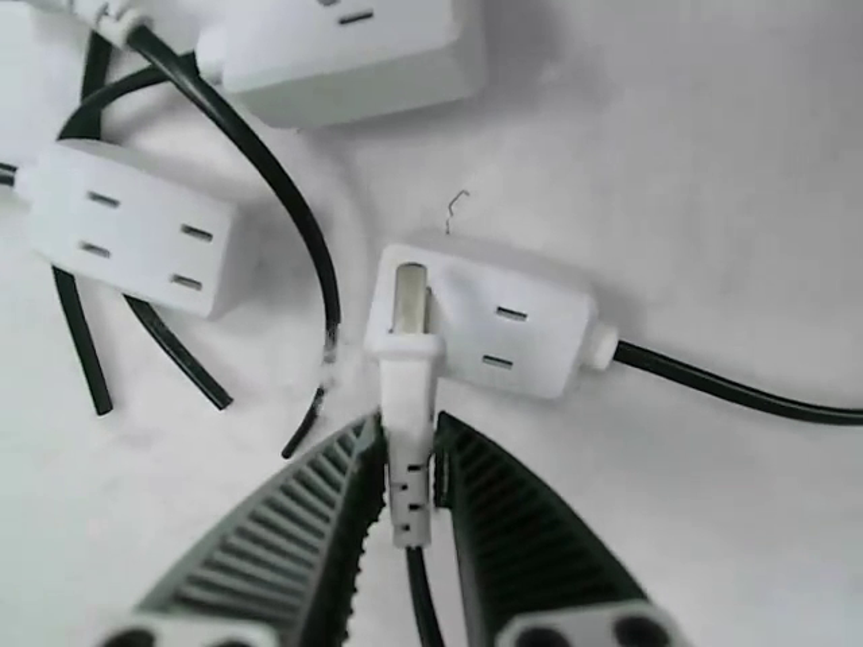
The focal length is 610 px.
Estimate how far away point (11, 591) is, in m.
0.232
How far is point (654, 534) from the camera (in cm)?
17.0
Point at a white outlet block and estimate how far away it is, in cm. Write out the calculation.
Pixel: (514, 316)
Endpoints: (478, 385), (511, 250)
Apparent size = sqrt((511 - 478)^2 + (385 - 250)^2) = 139 px
Real size: about 3.4 cm
Depth = focal length * real size / apparent size = 610 * 3.4 / 139 = 14.9 cm
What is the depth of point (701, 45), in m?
0.126
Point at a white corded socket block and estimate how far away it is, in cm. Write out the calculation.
Pixel: (122, 223)
Endpoints: (112, 285), (157, 162)
Apparent size = sqrt((157 - 112)^2 + (285 - 162)^2) = 131 px
Real size: about 3.1 cm
Depth = focal length * real size / apparent size = 610 * 3.1 / 131 = 14.4 cm
